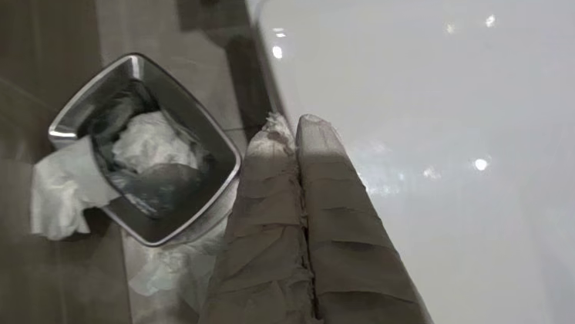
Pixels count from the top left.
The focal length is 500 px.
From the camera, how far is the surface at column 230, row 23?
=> 960 millimeters
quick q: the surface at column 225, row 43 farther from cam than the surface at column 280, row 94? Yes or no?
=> yes
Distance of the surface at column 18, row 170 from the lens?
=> 545 millimeters
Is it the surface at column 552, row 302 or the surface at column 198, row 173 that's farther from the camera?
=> the surface at column 198, row 173
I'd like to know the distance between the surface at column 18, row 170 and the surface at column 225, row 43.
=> 508 millimeters
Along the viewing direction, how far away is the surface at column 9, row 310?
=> 480 millimeters
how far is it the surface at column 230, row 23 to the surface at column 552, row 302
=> 726 millimeters
